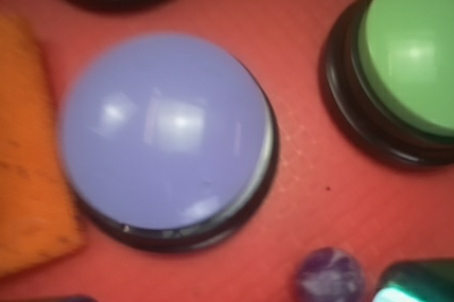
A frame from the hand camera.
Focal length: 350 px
<question>If you pan a magnifier downward starting at the photo's top edge, which of the purple ball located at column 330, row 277 or the purple button located at column 170, row 127 does it pass over first?</question>
<answer>The purple button.</answer>
<question>If you rotated the image a half turn, which side of the purple button located at column 170, row 127 would the purple ball be on, right or left?</question>
<answer>Left.</answer>
<question>When resizing the outline of the purple button located at column 170, row 127 to match the purple ball, would a scale factor below 1 be an error?</question>
<answer>No.</answer>
<question>After a horizontal flip of the image, would the purple ball sit on the right side of the purple button located at column 170, row 127?</question>
<answer>No.</answer>
<question>If a camera's view just spans the purple ball, would the purple button located at column 170, row 127 at that same distance fit inside it too?</question>
<answer>No.</answer>
<question>Sweeping upward from the bottom border of the picture, would the purple ball be reached before the purple button located at column 170, row 127?</question>
<answer>Yes.</answer>
